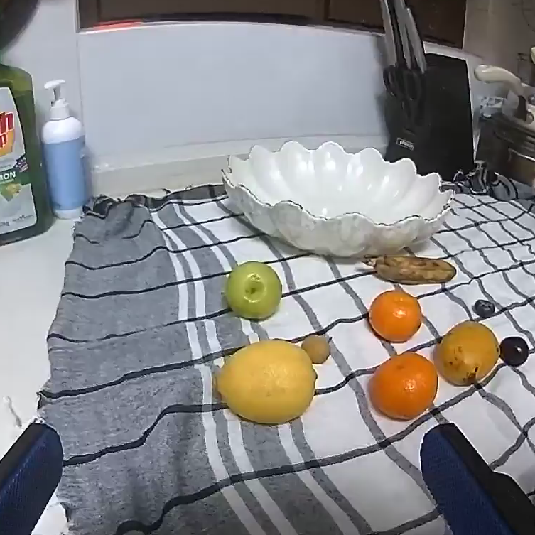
If this photo were placed immediately to the right of another photo, would the spotted banana be closer to the join than to this photo's outer edge?
Answer: No
Would shifting the spotted banana to the left, in the camera's view, reduce its clearance from the pump bottle at (65, 160)?
Answer: Yes
Which edge should a side-to-side scan start from, right or left, if the pump bottle at (65, 160) is meant to come after the green apple?
Answer: Right
Measuring x from the photo's centre, increasing to the left, is the mango's horizontal error positive or negative?
Answer: Negative
In a top-bottom mirrored copy of this photo, which side shows the mango, right or left?
Answer: Right
